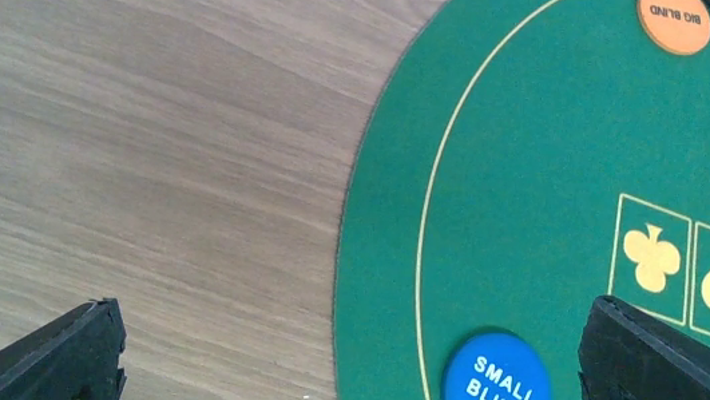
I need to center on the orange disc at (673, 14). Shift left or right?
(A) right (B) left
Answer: A
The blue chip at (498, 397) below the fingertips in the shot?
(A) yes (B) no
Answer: A
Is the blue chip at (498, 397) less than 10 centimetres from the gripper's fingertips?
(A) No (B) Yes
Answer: A
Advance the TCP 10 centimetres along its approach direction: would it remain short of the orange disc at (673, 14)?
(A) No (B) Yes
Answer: B
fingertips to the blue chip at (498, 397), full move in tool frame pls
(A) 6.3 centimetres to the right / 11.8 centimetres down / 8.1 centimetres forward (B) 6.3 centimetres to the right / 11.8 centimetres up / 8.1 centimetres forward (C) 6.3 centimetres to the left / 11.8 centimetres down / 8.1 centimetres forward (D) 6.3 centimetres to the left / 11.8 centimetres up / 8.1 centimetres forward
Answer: A
